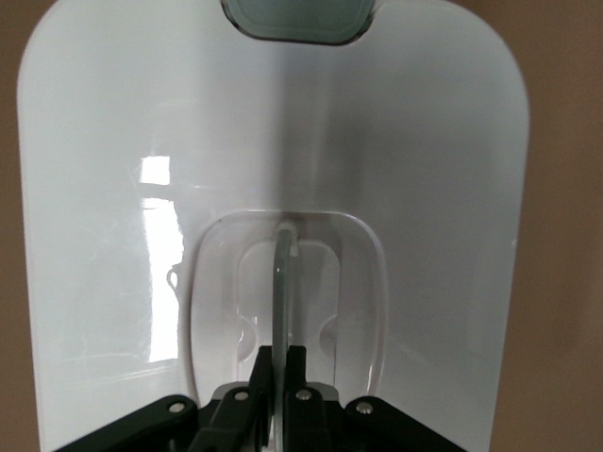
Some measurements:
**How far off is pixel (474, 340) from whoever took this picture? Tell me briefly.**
The depth at pixel (474, 340) is 19.2 cm.

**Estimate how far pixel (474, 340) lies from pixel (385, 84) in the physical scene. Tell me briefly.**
distance from pixel (385, 84) to pixel (474, 340) is roughly 13.9 cm

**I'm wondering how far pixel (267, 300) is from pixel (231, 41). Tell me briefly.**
The Euclidean distance from pixel (231, 41) to pixel (267, 300) measures 11.8 cm.

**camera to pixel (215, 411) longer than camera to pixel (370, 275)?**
No.

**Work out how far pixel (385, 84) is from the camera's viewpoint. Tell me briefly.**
The range from the camera to pixel (385, 84) is 16.7 cm.

